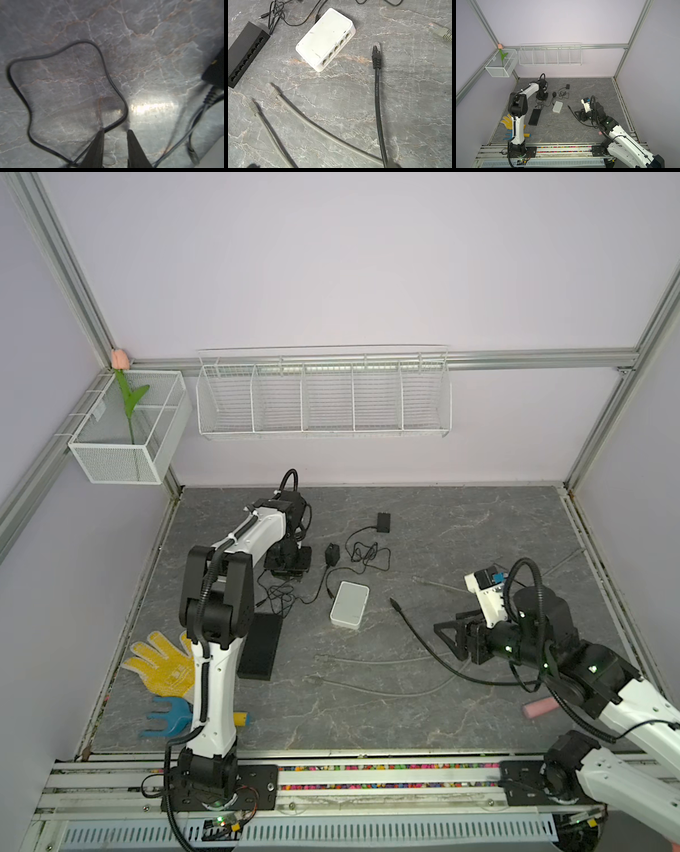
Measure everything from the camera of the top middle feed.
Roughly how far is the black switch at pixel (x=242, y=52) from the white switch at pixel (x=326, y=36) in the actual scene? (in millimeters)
204 millimeters
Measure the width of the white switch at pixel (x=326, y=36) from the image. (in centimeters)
7.2 centimeters
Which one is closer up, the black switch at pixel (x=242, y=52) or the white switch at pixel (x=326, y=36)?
the white switch
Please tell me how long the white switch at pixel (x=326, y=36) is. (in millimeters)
105 millimeters
